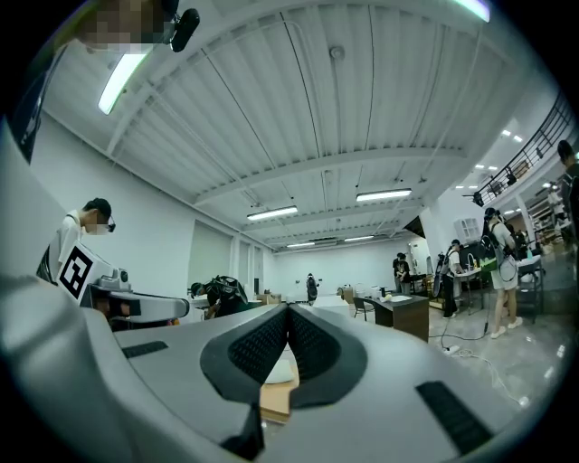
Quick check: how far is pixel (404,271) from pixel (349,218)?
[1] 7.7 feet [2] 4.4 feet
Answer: 1
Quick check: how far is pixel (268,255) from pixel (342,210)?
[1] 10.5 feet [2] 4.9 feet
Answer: 1
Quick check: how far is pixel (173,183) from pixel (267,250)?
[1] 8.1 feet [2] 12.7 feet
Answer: 2
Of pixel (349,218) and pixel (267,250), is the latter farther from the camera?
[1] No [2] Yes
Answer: 2
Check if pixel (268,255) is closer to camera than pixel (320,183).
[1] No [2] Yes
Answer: 1
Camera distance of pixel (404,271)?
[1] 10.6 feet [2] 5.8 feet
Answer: 1
